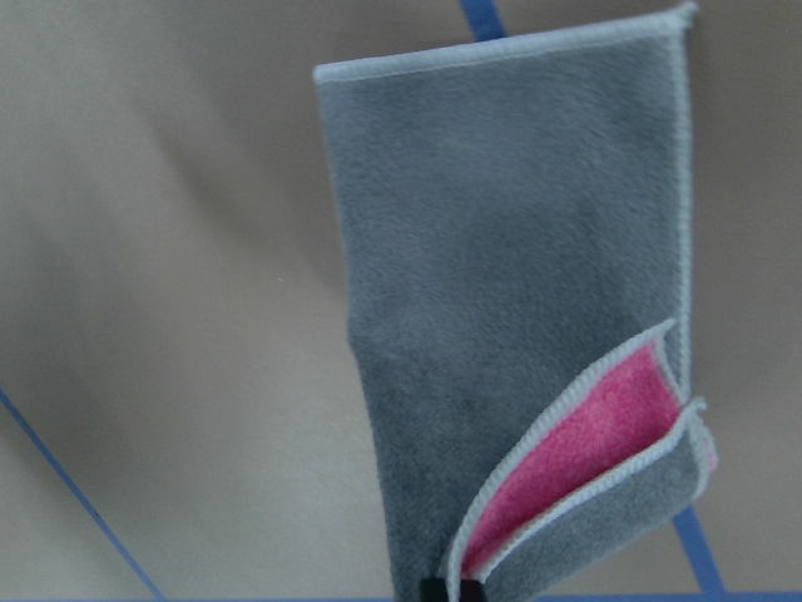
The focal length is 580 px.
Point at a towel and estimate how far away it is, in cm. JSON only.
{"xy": [510, 174], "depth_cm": 20.6}
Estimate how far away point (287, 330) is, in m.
0.273
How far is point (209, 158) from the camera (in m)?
0.245
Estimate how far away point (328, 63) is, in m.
0.208
